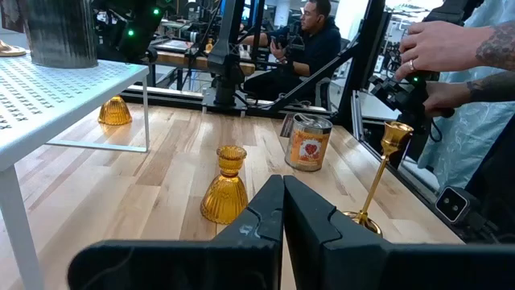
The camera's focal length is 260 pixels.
If a hand at the photo's centre reaches for the gold candle stick holder at [397, 130], does it go right or left?
right
Which side of the photo is the gold candle stick holder at [397, 130] on, left or right?
right
